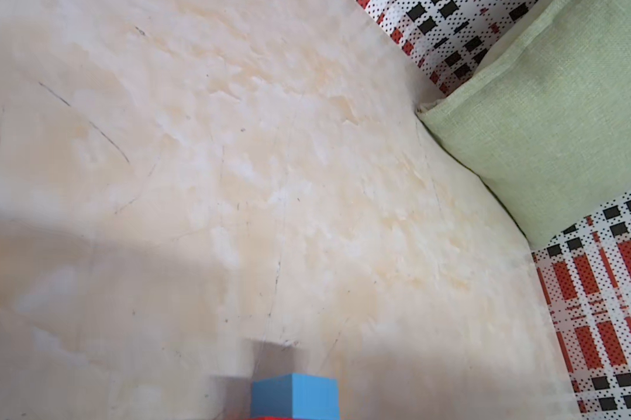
<question>longest dimension the light blue block at (293, 395)</question>
<answer>It's 4.4 centimetres long.</answer>
<question>Depth of the light blue block at (293, 395) from the viewer?</question>
<answer>Roughly 18.2 centimetres.</answer>
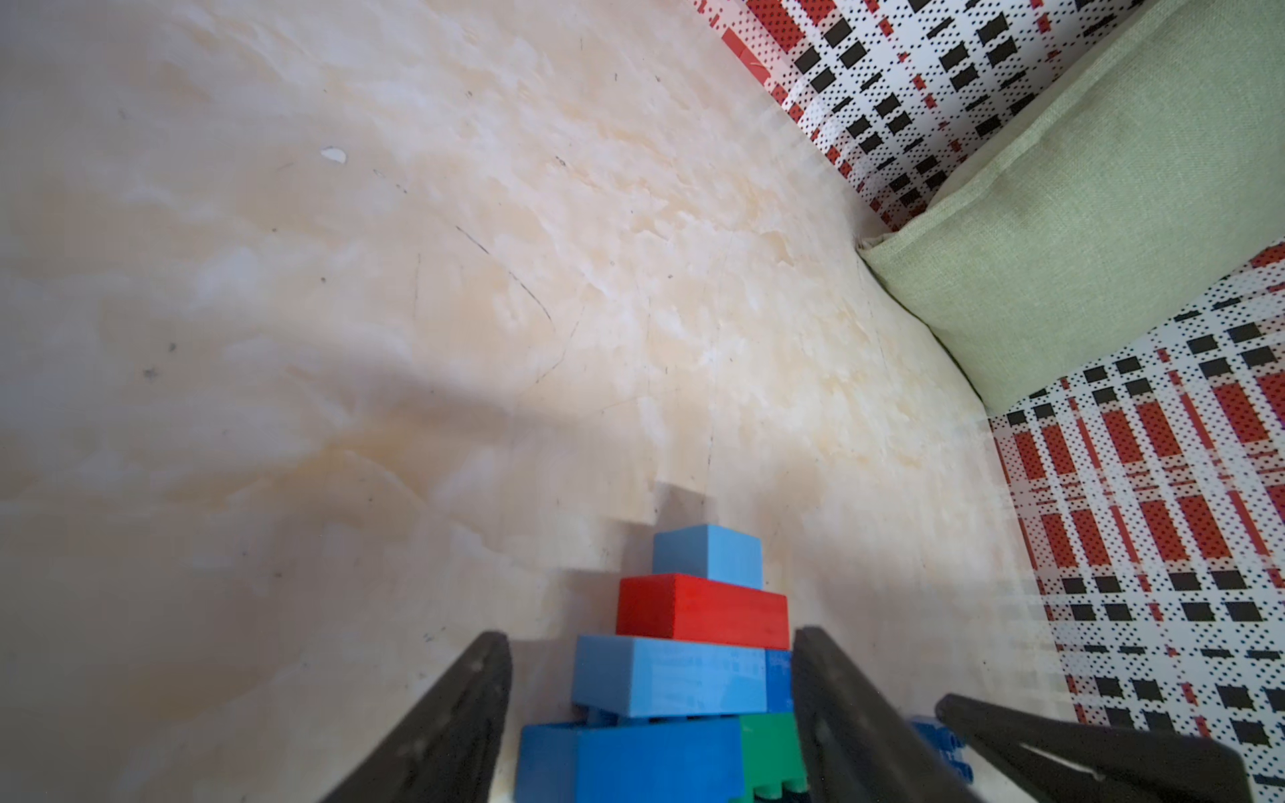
<question>longest dimension the small blue brick at (707, 550)</question>
<answer>It's 4.5 centimetres long.</answer>
<question>Depth of the small blue brick at (707, 550) from the viewer?</question>
<answer>Roughly 17.0 centimetres.</answer>
